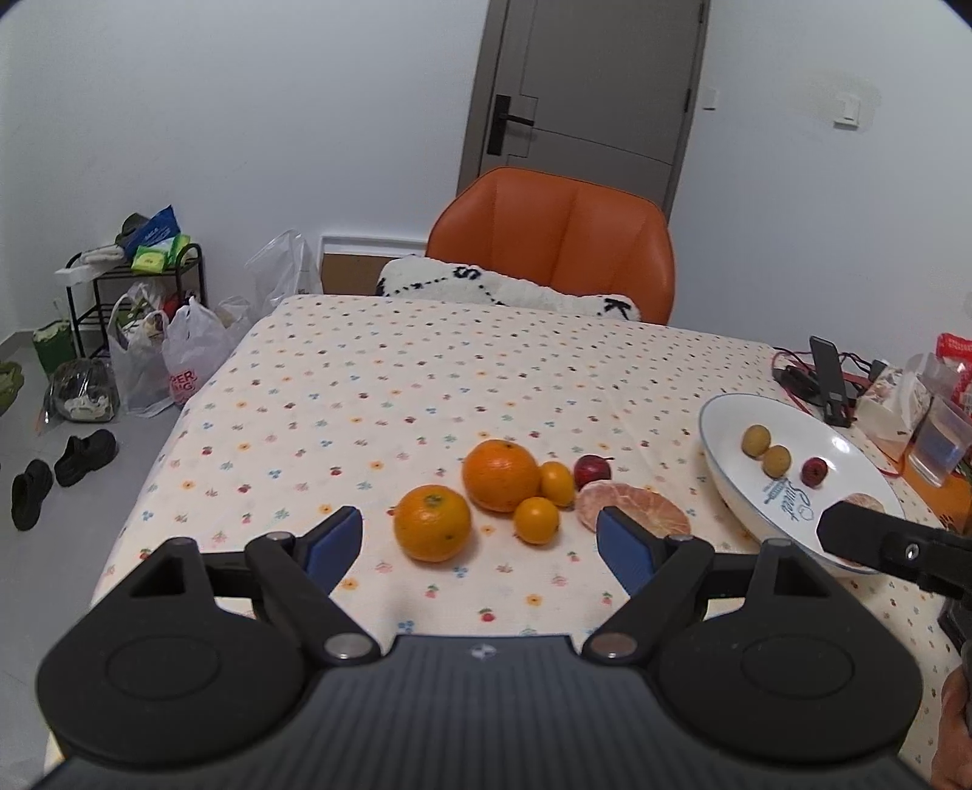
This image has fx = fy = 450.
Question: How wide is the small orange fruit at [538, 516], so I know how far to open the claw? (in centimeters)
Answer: Approx. 2.4 cm

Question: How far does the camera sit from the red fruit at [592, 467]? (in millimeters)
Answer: Approx. 274 mm

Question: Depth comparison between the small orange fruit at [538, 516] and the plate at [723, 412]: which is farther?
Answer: The plate

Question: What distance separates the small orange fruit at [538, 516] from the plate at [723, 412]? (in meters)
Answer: Approx. 0.207 m

